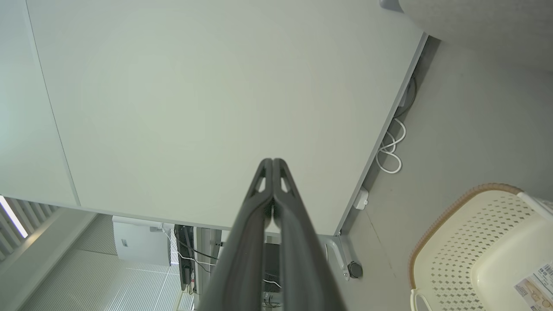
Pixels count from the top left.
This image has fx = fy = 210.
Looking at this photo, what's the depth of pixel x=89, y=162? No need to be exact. 31 inches
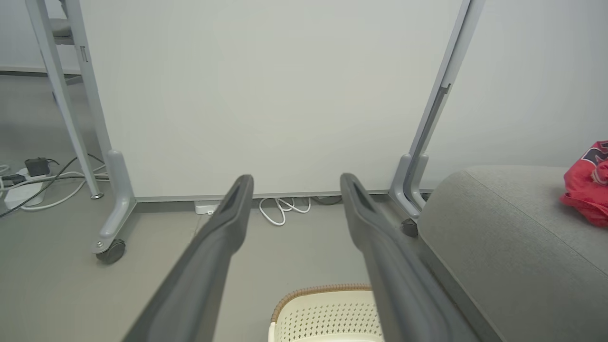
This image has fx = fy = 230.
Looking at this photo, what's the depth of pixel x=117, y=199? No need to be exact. 27 inches
